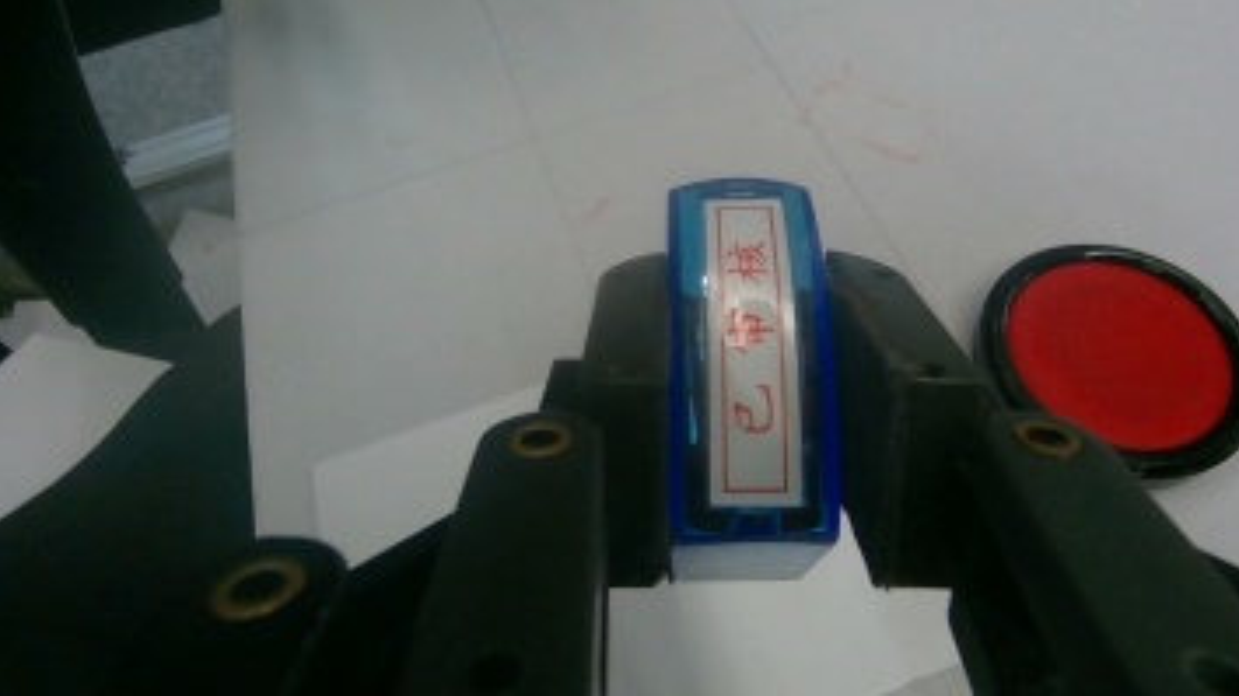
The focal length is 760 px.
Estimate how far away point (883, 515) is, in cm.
7.8
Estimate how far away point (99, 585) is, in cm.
20.9
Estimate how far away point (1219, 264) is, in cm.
22.5
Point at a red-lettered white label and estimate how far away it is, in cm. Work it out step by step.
Position in the image: (747, 264)
Edges: (745, 200), (757, 504)
Apparent span = sqrt((757 - 745)^2 + (504 - 200)^2) = 304 px
True span ≈ 3.7 cm
Distance = focal length * true span / apparent span = 760 * 3.7 / 304 = 9.2 cm
